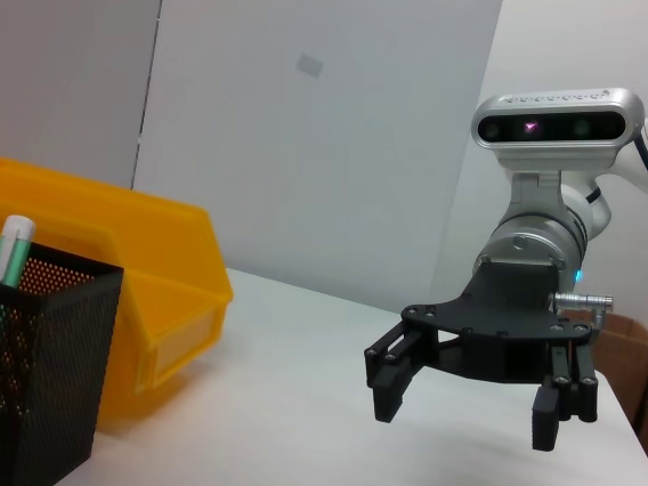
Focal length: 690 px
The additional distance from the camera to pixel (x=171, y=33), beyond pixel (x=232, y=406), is 38.8 centimetres.
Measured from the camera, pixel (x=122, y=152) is 87.5 centimetres away.
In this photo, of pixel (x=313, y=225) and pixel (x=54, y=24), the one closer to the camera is pixel (x=54, y=24).
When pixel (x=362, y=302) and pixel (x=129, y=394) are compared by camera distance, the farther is pixel (x=362, y=302).
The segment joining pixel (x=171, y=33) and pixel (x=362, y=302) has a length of 42.0 centimetres.
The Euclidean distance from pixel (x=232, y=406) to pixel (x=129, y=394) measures 9.7 centimetres.
